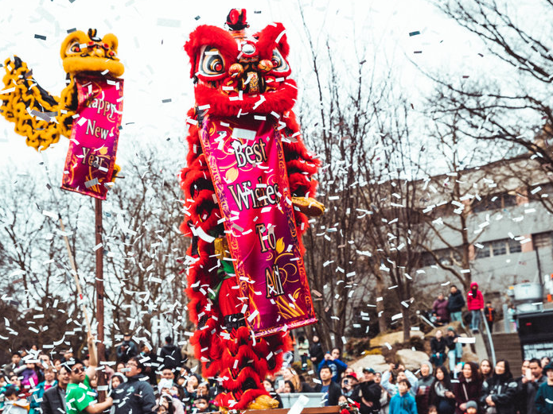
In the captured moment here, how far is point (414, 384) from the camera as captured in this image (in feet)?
33.1

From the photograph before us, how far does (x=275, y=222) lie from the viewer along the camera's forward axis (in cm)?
691

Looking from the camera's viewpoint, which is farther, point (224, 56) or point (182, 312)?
point (182, 312)

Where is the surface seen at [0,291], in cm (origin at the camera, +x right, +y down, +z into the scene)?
(-900, 275, 2335)

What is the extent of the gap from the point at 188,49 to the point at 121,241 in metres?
16.0

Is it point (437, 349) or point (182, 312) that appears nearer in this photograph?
point (437, 349)

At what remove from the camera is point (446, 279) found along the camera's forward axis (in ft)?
91.4

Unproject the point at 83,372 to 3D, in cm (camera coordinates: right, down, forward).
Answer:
(-196, 169, 734)

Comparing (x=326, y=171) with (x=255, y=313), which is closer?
(x=255, y=313)

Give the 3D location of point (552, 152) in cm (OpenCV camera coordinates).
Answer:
(630, -126, 1693)

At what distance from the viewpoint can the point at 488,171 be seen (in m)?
21.3

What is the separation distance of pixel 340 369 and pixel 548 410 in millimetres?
2808

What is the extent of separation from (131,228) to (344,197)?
38.0 ft

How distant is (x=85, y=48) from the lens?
9.29 meters

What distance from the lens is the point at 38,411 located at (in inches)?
361

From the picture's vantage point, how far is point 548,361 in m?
9.78

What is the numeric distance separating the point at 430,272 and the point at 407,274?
78.2 ft

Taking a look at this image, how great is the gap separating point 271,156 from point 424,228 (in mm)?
17234

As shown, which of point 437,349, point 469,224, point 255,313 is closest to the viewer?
point 255,313

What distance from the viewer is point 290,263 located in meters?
6.85

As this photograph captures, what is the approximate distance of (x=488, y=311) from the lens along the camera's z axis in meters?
16.6

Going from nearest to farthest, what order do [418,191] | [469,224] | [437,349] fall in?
[437,349], [418,191], [469,224]

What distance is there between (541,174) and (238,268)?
20.7 m
